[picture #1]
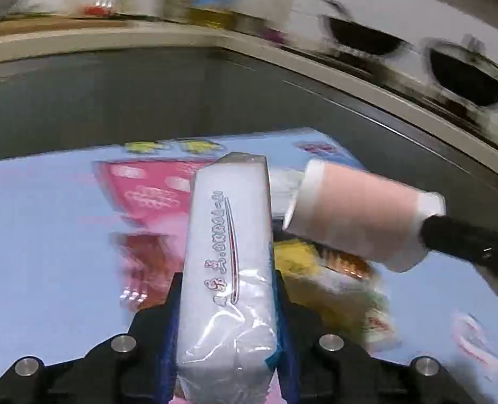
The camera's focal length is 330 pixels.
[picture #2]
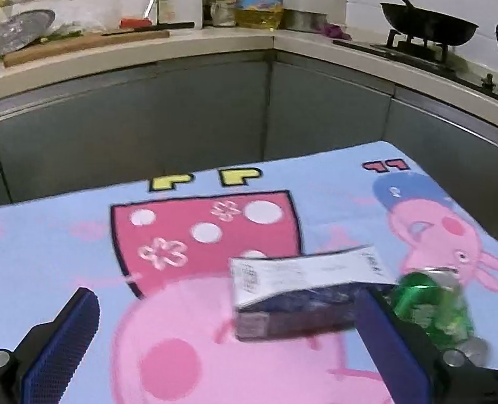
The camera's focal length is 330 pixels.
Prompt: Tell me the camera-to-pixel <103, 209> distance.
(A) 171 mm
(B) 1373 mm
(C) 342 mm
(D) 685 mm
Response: (C) 342 mm

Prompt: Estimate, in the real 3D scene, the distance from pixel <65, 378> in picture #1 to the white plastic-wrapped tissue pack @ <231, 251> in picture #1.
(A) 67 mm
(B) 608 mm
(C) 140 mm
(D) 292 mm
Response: (A) 67 mm

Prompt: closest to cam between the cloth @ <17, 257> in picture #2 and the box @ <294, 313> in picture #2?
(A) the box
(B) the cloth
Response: (A) the box

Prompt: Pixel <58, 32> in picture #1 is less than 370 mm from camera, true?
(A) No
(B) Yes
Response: (A) No

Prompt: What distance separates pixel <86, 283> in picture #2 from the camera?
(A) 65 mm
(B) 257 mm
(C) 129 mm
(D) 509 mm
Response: (B) 257 mm

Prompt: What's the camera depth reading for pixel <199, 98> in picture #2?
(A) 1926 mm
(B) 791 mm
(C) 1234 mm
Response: (B) 791 mm

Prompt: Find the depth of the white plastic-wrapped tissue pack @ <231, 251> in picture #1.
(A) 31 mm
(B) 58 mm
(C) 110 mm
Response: (C) 110 mm

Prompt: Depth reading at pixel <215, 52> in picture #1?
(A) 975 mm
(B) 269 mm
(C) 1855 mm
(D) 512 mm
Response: (A) 975 mm

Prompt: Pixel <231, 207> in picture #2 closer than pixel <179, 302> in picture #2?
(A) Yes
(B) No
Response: (B) No

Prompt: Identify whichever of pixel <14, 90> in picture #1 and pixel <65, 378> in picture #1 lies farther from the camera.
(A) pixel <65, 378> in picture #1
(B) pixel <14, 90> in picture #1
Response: (B) pixel <14, 90> in picture #1

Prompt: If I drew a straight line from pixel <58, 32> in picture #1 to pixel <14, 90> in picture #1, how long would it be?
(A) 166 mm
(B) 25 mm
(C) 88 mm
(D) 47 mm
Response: (A) 166 mm

